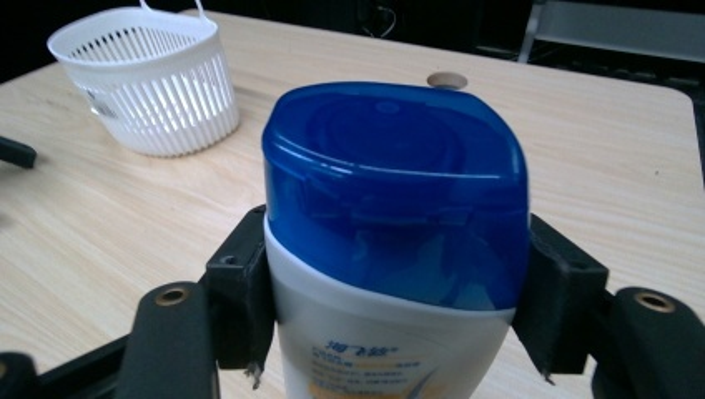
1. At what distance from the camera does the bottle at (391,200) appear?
5.9 centimetres.
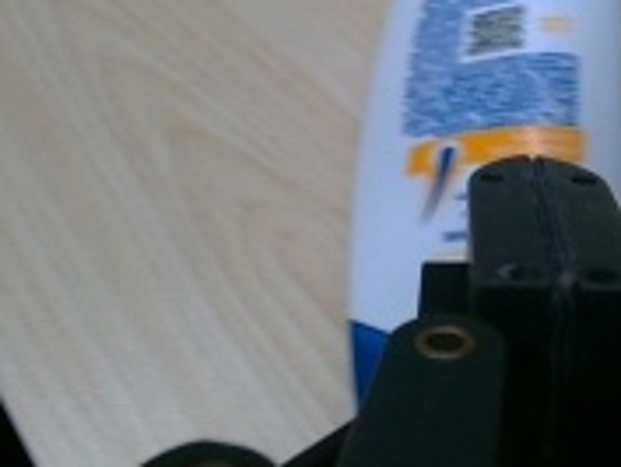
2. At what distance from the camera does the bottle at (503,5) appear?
15.7 centimetres.
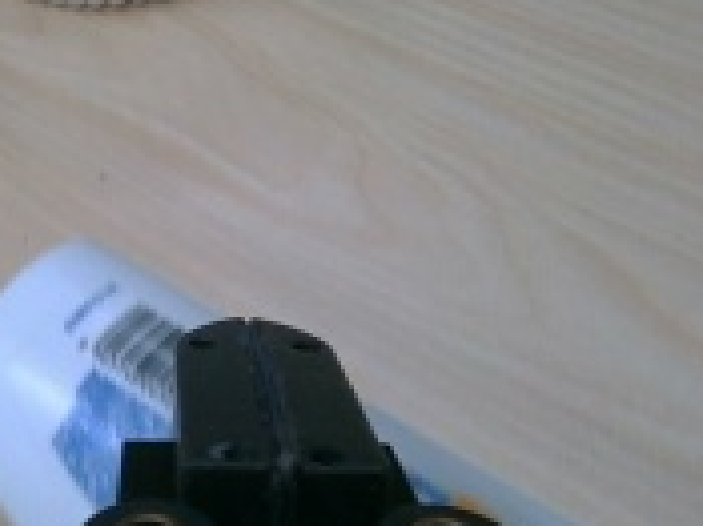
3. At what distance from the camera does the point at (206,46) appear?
26.8 centimetres.
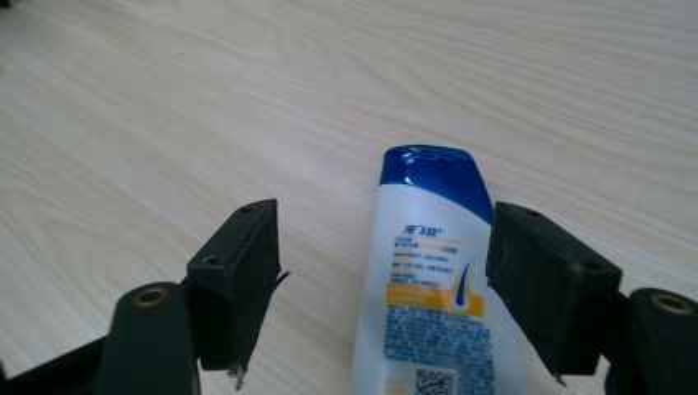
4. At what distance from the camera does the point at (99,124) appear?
22.9 centimetres.
